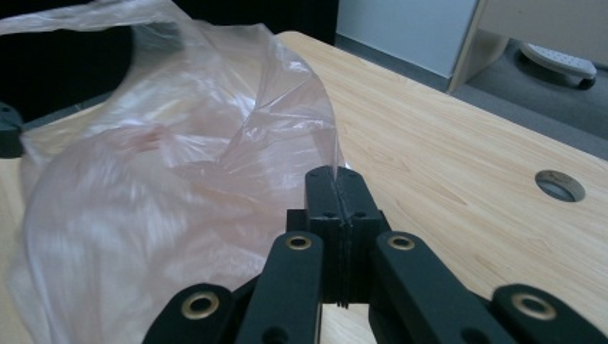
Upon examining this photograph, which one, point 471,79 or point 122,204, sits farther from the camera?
point 471,79

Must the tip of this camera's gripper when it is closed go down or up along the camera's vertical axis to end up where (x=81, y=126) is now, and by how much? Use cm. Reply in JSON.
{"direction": "up", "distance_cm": 7.3}

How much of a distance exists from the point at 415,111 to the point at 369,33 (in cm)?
139.5

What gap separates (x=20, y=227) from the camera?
324 millimetres

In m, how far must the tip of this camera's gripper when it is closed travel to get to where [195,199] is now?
0.237

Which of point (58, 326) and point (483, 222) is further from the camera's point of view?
point (483, 222)

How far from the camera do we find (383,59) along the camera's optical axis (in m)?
1.654

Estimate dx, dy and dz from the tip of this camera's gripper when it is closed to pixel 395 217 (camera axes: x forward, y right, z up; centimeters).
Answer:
(21.6, 8.8, -3.9)

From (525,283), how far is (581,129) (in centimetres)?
146.1

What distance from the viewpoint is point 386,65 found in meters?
1.607

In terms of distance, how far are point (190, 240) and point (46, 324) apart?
0.424 feet

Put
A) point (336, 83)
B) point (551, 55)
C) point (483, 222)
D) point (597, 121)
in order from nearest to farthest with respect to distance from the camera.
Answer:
1. point (483, 222)
2. point (336, 83)
3. point (597, 121)
4. point (551, 55)

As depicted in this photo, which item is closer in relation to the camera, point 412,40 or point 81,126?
point 81,126

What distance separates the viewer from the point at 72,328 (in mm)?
249

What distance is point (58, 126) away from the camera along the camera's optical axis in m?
0.440

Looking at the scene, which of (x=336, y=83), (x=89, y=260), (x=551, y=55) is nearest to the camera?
(x=89, y=260)

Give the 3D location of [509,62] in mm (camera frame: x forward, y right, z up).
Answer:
(1725, 1158, 618)

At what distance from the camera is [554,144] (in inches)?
15.96

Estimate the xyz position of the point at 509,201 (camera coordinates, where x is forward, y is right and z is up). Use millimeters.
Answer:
(340, 228, -32)

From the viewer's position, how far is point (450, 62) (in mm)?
1457

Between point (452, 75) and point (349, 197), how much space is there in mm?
1635

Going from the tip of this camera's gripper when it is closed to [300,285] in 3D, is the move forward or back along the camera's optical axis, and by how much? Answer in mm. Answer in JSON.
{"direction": "back", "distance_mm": 55}

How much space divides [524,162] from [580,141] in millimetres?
1244

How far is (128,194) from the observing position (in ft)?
1.095

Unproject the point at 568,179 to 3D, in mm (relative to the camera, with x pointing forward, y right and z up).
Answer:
(361, 312, -8)

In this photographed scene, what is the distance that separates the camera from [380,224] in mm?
81
